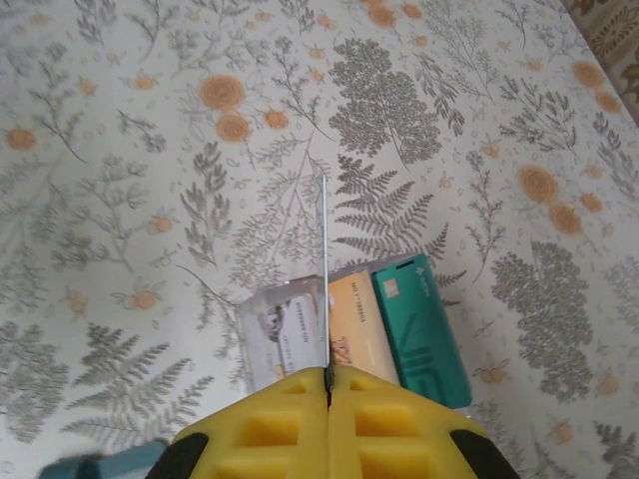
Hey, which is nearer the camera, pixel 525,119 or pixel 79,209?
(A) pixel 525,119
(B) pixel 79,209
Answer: (B)
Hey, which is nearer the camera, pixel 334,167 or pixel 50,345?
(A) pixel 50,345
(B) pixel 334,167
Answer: (A)
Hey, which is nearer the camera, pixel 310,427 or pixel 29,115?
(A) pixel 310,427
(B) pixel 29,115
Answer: (A)
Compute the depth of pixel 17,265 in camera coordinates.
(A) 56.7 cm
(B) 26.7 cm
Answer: (B)
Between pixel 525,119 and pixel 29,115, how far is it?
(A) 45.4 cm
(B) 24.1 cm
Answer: (A)
